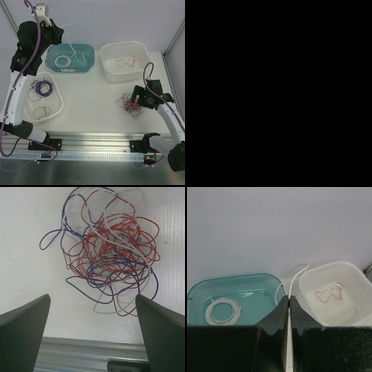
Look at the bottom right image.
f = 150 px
Q: If you measured from the camera, how much farther would the white coil located at column 223, row 311 be than the point at column 300, row 210?
A: 7.1 centimetres B: 14.2 centimetres
A: B
Q: The teal bin located at column 193, row 299 is further than the point at column 337, row 202 by how much?
A: 8.7 centimetres B: 14.2 centimetres
A: A
Q: Find out if the point at column 280, row 271 is farther than 40 centimetres from the camera
A: No B: Yes
A: B
Q: Looking at this photo, what's the depth of the point at column 212, row 227?
A: 23.8 centimetres B: 46.8 centimetres
A: B
Q: Next, the distance between the point at column 300, row 210 and the white coil located at column 223, row 311.
A: 48.8 centimetres B: 88.8 centimetres
A: A
Q: how far away is the point at column 212, row 234 from the camera in this shot
A: 48.5 centimetres B: 114.5 centimetres C: 74.5 centimetres
A: A
